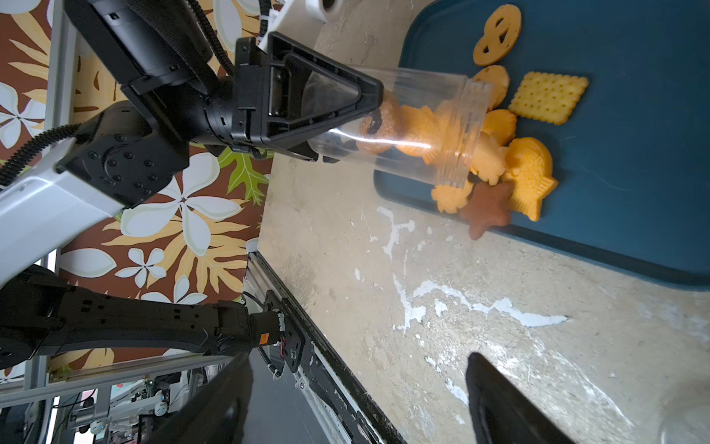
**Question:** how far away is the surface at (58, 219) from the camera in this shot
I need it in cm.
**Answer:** 22.4 cm.

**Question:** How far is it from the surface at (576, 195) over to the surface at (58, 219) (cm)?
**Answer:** 42.6 cm.

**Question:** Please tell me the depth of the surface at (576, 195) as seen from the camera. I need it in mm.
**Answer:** 188 mm.

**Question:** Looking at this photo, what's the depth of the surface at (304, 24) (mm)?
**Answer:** 206 mm.

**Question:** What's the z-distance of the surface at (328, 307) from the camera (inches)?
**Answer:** 17.1 in.

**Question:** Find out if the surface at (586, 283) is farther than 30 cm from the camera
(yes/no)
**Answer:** No.

